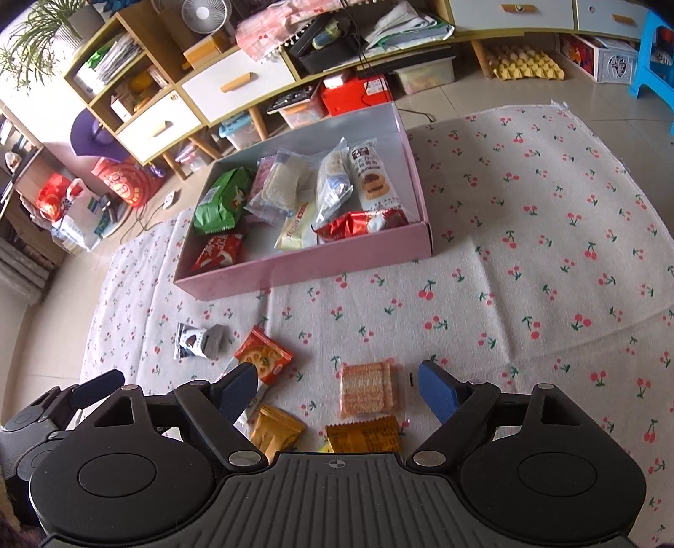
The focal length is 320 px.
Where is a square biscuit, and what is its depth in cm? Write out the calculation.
Position in the image: (369, 388)
Endpoints: (340, 391), (397, 385)
Span in the image = sqrt((397 - 340)^2 + (391 - 385)^2) = 57 px
Real span ≈ 3.9 cm
Depth = focal length * real span / span in the image = 320 * 3.9 / 57 = 21.9 cm
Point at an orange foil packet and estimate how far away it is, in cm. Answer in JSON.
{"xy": [365, 434], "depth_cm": 18.5}
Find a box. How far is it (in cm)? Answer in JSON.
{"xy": [316, 270], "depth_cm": 27.1}
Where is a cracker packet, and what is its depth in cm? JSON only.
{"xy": [263, 356], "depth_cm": 25.3}
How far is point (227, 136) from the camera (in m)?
1.056
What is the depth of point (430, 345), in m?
0.219
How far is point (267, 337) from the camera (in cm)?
26.3
